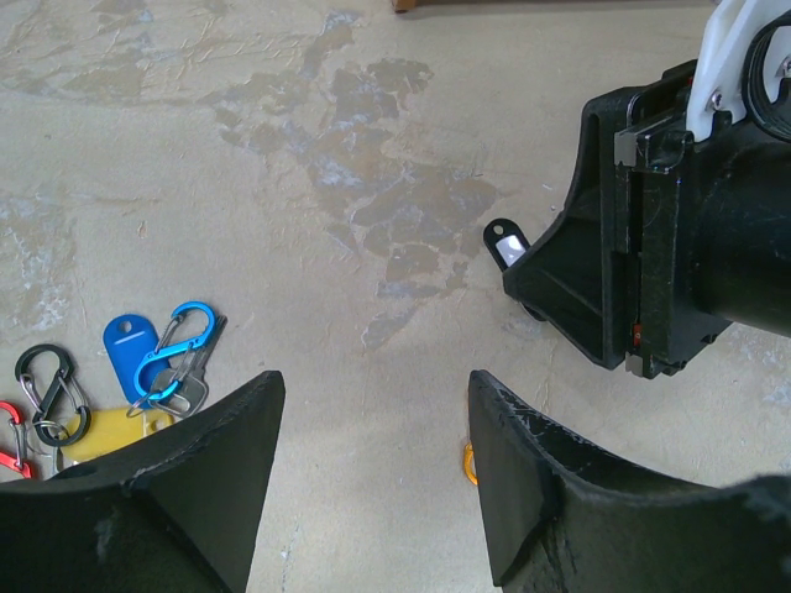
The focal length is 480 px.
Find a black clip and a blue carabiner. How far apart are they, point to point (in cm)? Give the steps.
Black clip: pixel (58, 388), depth ≈ 22.4 cm
Blue carabiner: pixel (161, 352), depth ≈ 22.9 cm
Gap across the image ≈ 4.9 cm
Depth gap = 22.9 - 22.4 = 0.5 cm
Distance = √(gap across the image² + depth gap²) = √(4.9² + 0.5²) = 4.9 cm
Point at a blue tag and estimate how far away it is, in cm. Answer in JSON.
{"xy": [130, 339], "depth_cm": 23.3}
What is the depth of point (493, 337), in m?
0.257
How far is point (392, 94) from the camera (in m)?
0.280
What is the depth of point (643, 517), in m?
0.045
